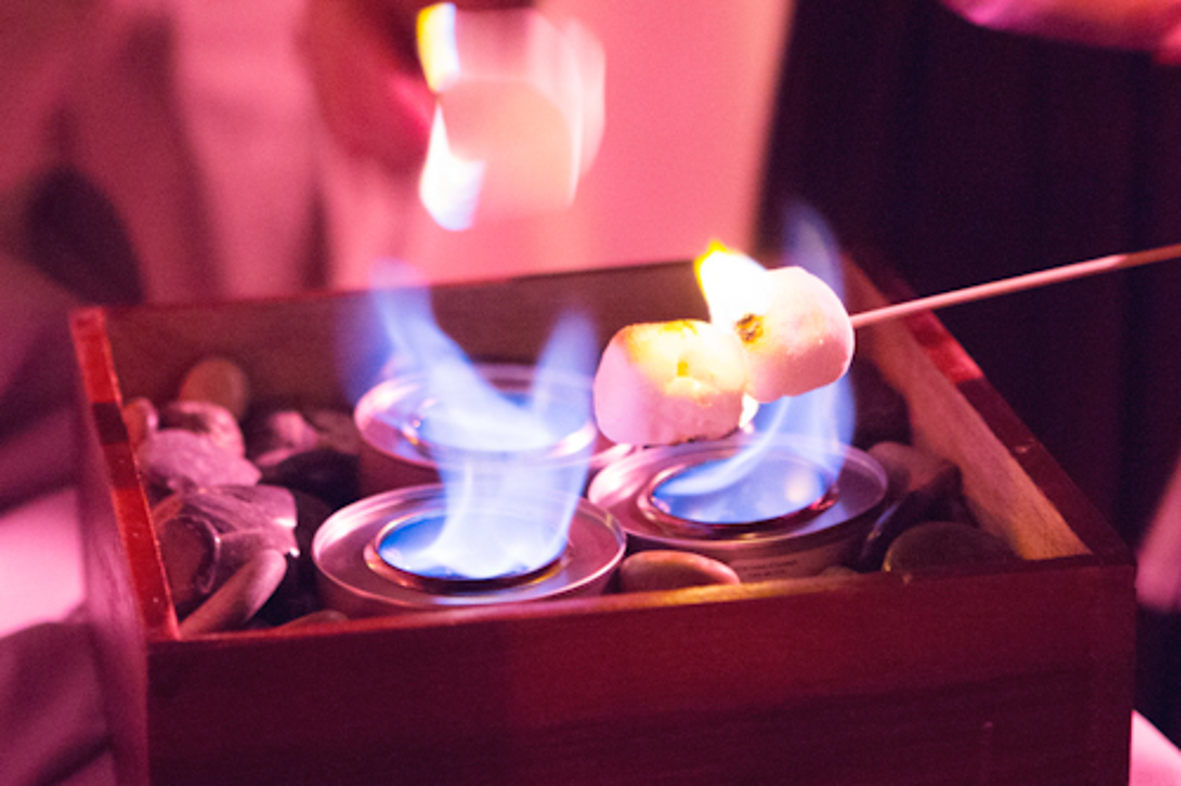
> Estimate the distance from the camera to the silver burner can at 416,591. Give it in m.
0.528 meters
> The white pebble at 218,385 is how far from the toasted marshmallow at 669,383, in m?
0.250 meters
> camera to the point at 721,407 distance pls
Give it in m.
0.472 meters
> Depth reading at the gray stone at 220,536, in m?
0.553 meters
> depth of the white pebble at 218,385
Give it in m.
0.674 meters
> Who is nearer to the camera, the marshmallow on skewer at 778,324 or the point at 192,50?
the marshmallow on skewer at 778,324
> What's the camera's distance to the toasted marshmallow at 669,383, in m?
0.471 meters
